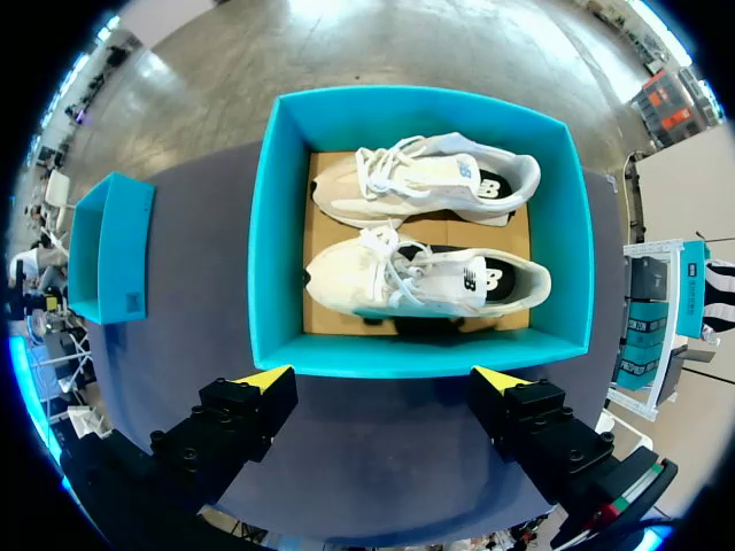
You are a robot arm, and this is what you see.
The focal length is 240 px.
Q1. Estimate the true distance between point (486,233) and point (563,277). Give it in centimeters.
A1. 13.4

Q2. How far is point (524,192) located from point (309,122), in centimeters?
A2. 27.8

Q3. distance from camera to point (448,86), in centimeters?
A3. 109.3

Q4. Can you estimate how far point (298,266) is from point (448,86), in centimeters?
A4. 151.2

Q5. How far off is point (309,122) from whoever took this picture, in centimeters?
A5. 25.2

Q6. Depth difference? point (298,266) vs. point (524,192). Give it in centimeters.
A6. 8.4

